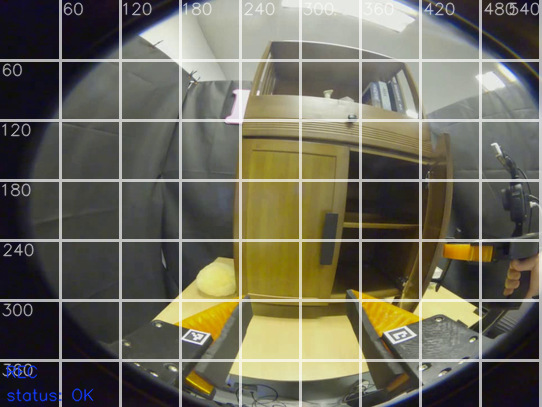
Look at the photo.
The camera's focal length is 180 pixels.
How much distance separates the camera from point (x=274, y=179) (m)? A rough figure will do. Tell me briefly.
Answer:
Around 0.46 metres.
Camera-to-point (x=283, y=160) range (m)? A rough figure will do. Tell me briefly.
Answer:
It's roughly 0.45 metres from the lens.
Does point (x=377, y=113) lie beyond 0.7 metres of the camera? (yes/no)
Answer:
no
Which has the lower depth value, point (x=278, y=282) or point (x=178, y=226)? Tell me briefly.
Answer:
It looks like point (x=278, y=282) is nearer.
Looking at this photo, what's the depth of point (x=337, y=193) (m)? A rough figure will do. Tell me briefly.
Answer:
Estimated at 0.45 metres.
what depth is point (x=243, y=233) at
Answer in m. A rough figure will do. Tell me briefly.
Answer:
About 0.47 metres from the camera.
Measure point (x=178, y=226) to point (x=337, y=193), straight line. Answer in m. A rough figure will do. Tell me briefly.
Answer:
Best guess: 0.93 metres.
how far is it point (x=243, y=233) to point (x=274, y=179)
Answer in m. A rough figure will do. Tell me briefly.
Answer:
Around 0.18 metres.
